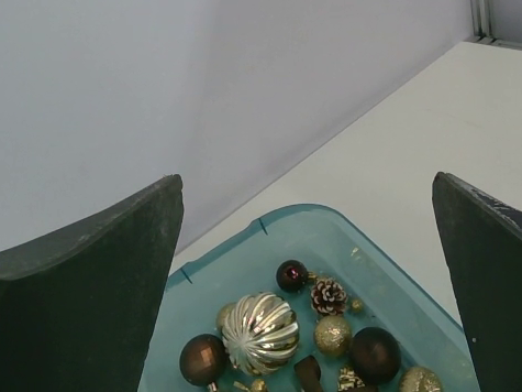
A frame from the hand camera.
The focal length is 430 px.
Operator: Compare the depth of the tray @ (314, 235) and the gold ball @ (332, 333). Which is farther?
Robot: That's the tray.
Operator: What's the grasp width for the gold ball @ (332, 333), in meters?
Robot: 0.035 m or so.
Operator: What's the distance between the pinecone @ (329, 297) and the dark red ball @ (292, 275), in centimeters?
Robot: Looks like 5.6 cm.
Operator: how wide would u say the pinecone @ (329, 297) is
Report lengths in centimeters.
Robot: The pinecone @ (329, 297): about 3.7 cm.
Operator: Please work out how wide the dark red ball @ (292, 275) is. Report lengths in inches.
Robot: Somewhere near 1.4 in.
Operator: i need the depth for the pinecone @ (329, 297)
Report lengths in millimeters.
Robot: Roughly 446 mm.
